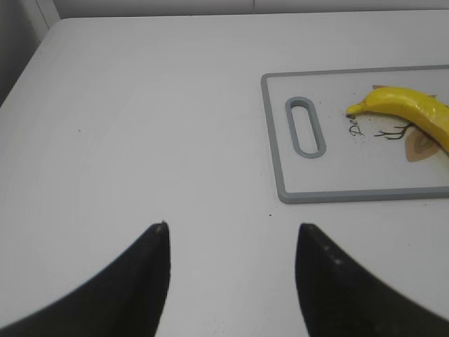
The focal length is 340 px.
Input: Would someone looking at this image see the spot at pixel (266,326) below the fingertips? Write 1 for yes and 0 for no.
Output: 1
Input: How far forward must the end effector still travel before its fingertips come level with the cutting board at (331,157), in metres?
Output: about 0.296 metres
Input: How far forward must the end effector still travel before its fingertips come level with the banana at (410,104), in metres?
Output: about 0.333 metres
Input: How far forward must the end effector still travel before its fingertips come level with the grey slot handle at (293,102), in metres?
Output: about 0.384 metres
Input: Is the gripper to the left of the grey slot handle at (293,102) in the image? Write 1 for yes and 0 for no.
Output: 1
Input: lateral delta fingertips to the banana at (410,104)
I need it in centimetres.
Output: right: 22.7 centimetres
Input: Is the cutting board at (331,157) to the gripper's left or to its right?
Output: right
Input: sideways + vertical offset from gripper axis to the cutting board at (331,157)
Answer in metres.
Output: right: 0.125 metres; down: 0.074 metres
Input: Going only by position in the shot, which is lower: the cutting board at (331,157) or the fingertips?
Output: the fingertips
